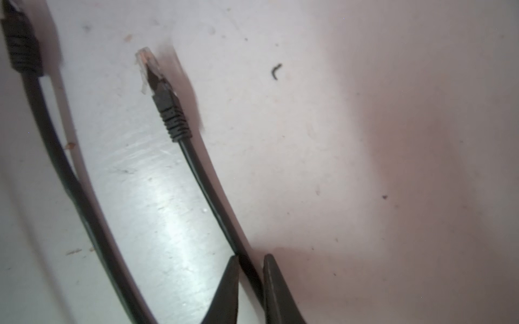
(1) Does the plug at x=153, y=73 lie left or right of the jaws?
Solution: left
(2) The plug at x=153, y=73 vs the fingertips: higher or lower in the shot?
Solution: higher
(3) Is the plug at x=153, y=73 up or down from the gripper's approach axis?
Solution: up
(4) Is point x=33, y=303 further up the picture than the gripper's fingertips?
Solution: no
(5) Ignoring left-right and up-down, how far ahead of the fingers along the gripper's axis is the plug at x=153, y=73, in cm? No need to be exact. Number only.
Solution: 4
